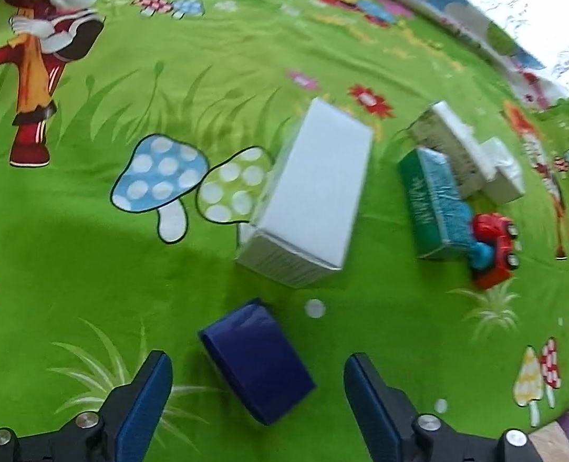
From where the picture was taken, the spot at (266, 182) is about 174 millimetres away.
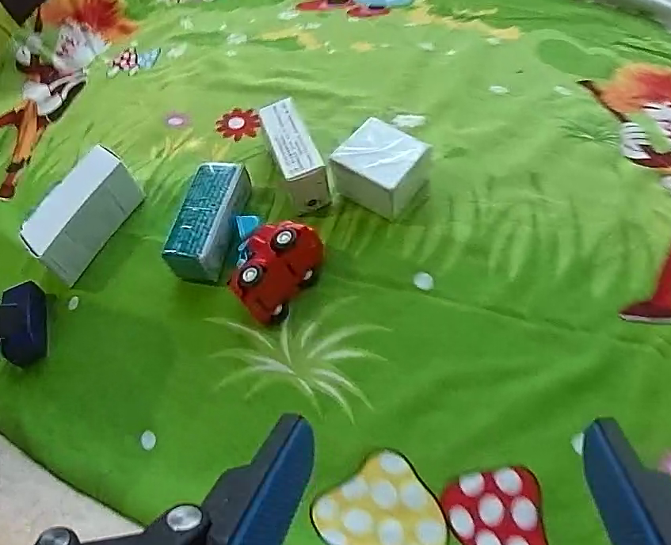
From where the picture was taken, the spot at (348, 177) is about 275 millimetres away.
